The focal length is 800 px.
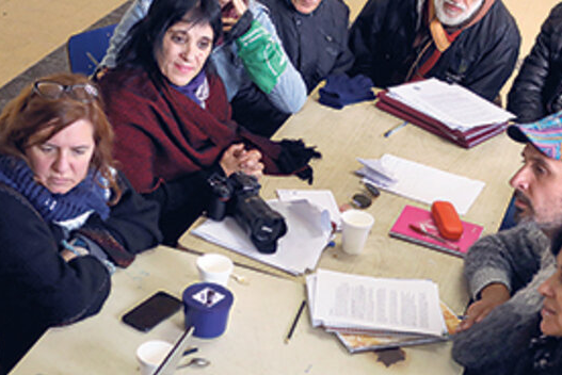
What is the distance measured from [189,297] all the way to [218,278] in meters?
0.16

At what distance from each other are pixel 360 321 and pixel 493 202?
3.26 ft

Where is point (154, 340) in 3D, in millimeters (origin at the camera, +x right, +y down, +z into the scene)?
(-318, 384, 1980)

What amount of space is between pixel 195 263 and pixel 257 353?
41cm

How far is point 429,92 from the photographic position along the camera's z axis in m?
3.58

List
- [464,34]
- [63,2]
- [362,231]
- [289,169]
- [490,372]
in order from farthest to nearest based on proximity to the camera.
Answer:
[63,2]
[464,34]
[289,169]
[362,231]
[490,372]

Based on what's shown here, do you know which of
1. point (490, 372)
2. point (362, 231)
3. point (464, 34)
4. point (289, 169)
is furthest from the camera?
point (464, 34)

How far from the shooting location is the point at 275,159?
297 cm

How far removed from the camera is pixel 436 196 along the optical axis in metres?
2.87

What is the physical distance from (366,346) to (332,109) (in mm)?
1617

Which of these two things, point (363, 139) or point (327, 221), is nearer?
point (327, 221)

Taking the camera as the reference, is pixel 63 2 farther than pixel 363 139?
Yes

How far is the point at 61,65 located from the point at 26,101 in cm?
299

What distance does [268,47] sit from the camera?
10.8ft

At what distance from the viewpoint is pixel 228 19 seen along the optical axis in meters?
3.29

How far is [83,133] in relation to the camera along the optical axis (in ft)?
7.47

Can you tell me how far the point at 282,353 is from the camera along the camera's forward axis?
6.58ft

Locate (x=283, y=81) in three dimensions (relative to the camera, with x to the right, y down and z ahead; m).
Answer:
(0.01, -0.43, 3.34)

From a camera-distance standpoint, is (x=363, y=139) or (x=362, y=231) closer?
(x=362, y=231)

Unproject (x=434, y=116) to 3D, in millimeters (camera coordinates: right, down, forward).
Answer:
(621, -285, 3345)

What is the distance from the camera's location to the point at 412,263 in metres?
2.48

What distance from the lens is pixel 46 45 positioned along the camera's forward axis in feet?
17.5

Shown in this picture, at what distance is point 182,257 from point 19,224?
497 mm
